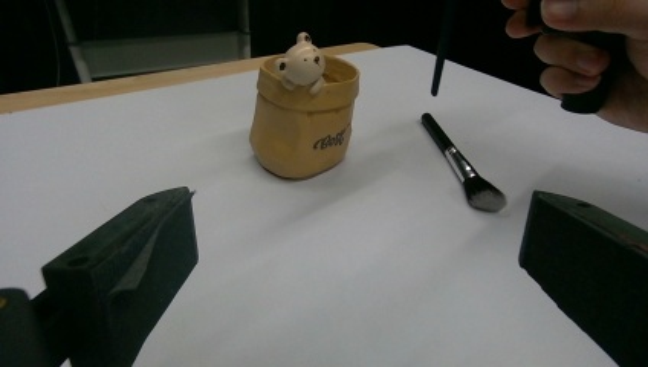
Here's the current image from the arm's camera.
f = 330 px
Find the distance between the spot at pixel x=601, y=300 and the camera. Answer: 66 mm
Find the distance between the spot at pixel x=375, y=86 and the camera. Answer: 448 mm
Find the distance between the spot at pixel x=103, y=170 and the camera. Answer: 249 mm
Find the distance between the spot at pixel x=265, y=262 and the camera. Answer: 199 mm
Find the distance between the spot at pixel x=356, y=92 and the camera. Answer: 254 mm
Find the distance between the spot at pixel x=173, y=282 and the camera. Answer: 76 mm
